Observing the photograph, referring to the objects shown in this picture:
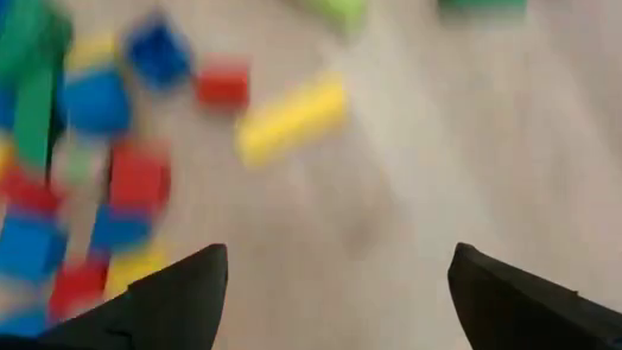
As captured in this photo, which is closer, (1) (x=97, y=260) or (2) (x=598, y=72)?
(1) (x=97, y=260)

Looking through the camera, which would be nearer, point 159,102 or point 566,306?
point 566,306

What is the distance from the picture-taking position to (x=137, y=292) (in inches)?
2.79

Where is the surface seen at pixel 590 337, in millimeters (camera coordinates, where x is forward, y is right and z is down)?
(60, 44, 26)

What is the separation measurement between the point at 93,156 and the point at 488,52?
257mm

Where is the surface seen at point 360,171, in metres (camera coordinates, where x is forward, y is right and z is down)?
(0.253, 0.032, -0.002)

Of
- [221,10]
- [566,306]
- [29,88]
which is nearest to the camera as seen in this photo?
[566,306]

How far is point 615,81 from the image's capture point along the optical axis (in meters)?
0.263

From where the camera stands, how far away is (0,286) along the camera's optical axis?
23.9cm

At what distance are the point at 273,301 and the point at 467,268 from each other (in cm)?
17.5

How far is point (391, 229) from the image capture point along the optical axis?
25.2cm

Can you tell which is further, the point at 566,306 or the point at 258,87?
the point at 258,87

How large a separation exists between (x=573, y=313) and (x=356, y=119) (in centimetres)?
19.9

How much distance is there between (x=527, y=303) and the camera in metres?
0.074

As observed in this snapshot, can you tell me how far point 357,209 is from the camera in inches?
9.91

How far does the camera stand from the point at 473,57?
260mm

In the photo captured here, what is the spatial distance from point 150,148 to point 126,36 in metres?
0.076

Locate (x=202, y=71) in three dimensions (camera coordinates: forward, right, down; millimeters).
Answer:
(244, -69, -65)

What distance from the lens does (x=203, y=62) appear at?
0.828 ft

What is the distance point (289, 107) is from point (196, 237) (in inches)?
4.06

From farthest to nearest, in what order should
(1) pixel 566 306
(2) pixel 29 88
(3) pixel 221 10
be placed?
(3) pixel 221 10, (2) pixel 29 88, (1) pixel 566 306

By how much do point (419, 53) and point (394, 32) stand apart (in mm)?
22

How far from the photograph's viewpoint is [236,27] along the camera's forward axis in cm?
25.4
